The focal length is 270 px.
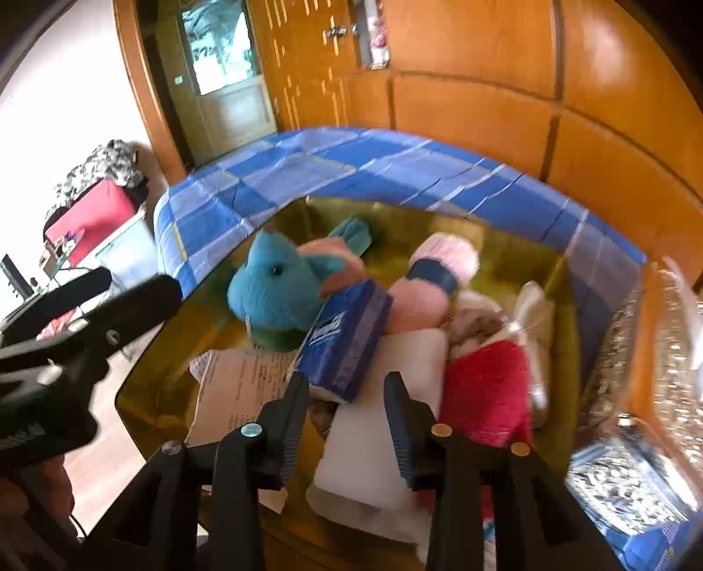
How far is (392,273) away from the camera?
0.252m

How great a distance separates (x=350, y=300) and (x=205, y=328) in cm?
14.5

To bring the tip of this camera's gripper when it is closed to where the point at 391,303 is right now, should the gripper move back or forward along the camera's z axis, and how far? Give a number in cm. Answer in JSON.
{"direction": "forward", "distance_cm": 4.1}

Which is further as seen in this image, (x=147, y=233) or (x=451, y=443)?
(x=147, y=233)

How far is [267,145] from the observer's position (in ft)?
2.078

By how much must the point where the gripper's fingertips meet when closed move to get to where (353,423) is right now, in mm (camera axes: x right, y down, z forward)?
(3, 26, 5)

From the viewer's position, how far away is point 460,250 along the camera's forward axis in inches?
8.27

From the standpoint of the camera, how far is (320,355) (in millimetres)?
145

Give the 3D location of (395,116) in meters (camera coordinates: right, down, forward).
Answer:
(0.125, -0.472, 0.541)

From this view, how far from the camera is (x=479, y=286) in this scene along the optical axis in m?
0.227

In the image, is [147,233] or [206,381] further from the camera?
[147,233]

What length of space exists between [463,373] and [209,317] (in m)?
0.208

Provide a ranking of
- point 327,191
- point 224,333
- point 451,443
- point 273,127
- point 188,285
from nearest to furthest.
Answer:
1. point 451,443
2. point 224,333
3. point 188,285
4. point 327,191
5. point 273,127

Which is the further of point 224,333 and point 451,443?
point 224,333

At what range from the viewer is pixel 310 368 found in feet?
0.477

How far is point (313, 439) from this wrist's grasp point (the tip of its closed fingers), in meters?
0.066

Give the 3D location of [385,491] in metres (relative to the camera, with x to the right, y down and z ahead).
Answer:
(0.018, 0.086, 0.103)

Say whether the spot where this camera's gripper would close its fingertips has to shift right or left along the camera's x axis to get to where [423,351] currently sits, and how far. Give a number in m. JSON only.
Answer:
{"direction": "right", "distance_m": 0.041}

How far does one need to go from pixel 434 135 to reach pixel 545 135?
263mm

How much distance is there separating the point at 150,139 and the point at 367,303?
5.696ft

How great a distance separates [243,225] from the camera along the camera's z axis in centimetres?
34.8

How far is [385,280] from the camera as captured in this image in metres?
0.247

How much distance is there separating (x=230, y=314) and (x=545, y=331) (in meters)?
0.273

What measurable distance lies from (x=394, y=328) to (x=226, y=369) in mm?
112

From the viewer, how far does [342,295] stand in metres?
0.176

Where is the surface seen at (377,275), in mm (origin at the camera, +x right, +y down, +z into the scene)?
(30, -30, 254)

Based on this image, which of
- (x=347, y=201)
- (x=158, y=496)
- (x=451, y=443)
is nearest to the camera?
(x=158, y=496)
